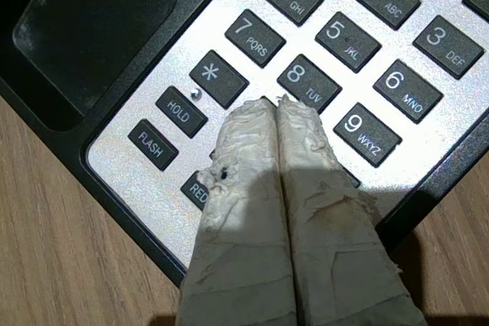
Camera distance of the keys?
a: 123 millimetres
b: 87 millimetres
c: 174 millimetres
d: 61 millimetres
a
Whats the length of the keys
Answer in mm.
15 millimetres
